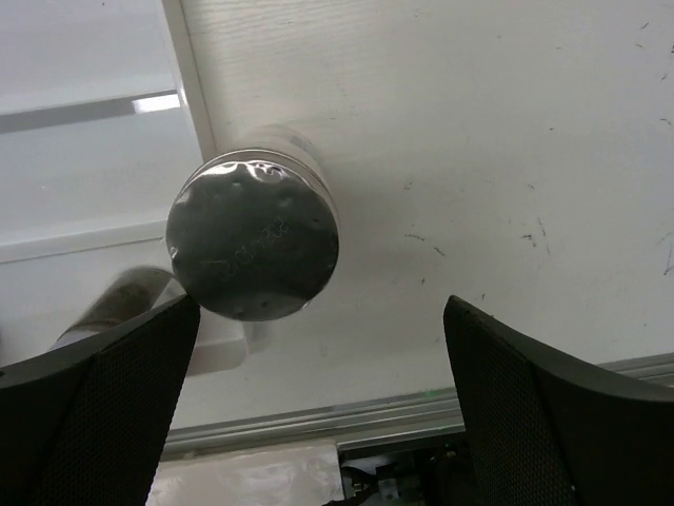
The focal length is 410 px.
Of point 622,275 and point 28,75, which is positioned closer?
point 28,75

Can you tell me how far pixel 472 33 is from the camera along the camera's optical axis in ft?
0.82

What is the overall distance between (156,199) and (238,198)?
0.17 meters

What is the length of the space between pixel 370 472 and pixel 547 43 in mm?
369

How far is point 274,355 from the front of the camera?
328mm

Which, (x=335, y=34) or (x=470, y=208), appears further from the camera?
(x=470, y=208)

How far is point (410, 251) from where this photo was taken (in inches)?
11.87

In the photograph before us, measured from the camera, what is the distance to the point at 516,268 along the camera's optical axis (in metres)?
0.31

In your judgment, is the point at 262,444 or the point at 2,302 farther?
the point at 262,444

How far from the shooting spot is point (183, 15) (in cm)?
23.5

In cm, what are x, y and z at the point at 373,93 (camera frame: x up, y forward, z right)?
(10.4, 25.9, 2.3)

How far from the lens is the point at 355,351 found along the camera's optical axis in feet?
1.09

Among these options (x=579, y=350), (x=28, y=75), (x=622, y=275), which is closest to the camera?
(x=28, y=75)

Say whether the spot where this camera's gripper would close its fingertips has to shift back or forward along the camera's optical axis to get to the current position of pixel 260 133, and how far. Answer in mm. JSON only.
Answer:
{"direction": "forward", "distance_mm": 114}

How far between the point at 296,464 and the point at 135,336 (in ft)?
1.02

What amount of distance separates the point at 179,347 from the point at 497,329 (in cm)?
9.7

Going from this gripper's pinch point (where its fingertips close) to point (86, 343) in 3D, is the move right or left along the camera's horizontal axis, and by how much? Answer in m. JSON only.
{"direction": "left", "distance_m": 0.054}

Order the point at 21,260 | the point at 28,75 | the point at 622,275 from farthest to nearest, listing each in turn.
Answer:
the point at 622,275 → the point at 21,260 → the point at 28,75

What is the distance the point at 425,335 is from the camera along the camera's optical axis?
33.1cm

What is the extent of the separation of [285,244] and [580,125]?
0.24m

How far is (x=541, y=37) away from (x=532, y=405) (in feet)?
0.84

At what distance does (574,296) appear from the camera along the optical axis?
32.6cm

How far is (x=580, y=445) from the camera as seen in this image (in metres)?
0.06

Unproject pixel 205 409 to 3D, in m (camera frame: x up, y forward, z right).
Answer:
(-0.125, 0.343, -0.110)

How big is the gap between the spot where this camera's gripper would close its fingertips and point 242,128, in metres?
0.16

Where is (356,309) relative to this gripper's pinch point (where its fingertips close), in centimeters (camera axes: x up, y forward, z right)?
(-2.2, 16.7, 2.1)

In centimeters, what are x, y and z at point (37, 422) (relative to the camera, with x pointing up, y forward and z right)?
(-2.9, 7.2, -5.3)
